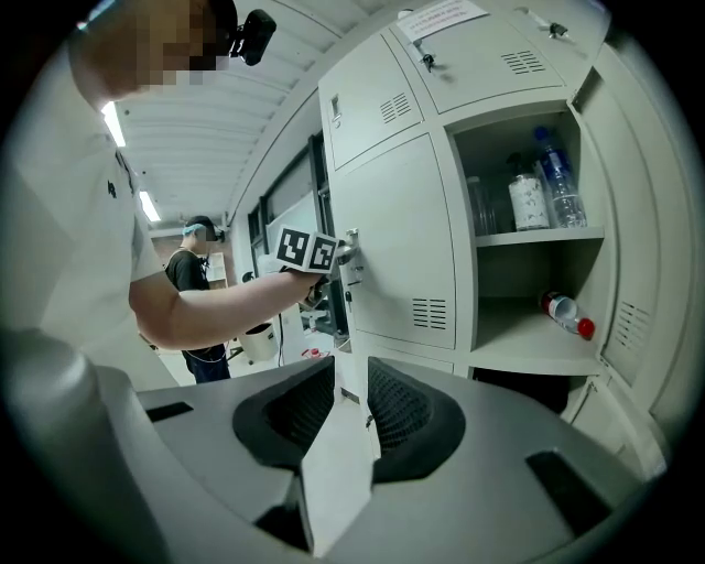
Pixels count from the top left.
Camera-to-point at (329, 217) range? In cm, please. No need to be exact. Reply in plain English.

158 centimetres.

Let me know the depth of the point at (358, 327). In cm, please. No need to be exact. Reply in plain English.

Approximately 44 centimetres.

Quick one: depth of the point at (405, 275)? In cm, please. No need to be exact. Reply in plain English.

Roughly 33 centimetres.

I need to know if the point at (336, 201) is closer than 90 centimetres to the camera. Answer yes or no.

yes

